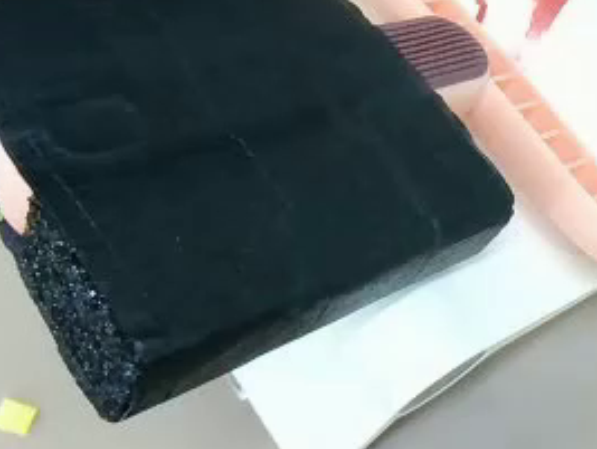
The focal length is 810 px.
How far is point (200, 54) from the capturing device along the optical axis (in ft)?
0.466

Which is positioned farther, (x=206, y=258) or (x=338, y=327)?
(x=338, y=327)

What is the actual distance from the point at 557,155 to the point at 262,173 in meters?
0.079

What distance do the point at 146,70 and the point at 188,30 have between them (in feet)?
0.046

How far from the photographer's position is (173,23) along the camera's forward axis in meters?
0.144

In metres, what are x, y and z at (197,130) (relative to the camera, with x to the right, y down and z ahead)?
(-0.017, -0.015, 0.132)

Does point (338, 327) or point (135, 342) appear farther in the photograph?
point (338, 327)

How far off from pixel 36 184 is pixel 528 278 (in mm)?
108

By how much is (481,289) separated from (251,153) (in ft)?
0.212

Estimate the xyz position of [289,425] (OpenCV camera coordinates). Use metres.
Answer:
(-0.003, 0.059, 0.235)

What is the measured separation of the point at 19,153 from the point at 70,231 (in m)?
0.015

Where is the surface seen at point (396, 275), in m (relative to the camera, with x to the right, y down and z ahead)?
(0.017, 0.009, 0.139)

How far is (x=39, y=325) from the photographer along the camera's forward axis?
282mm

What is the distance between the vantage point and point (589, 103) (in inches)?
7.20

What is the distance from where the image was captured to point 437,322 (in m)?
0.172

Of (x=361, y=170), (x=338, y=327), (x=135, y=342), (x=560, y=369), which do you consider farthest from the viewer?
(x=560, y=369)

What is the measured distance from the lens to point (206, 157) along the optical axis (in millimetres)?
130

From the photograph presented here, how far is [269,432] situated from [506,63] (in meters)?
0.134

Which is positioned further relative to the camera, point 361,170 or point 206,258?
point 361,170

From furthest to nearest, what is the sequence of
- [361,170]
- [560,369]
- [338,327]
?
[560,369], [338,327], [361,170]

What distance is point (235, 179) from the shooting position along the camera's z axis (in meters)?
0.130

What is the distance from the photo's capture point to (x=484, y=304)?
169 millimetres

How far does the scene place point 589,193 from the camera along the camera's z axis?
0.174 metres
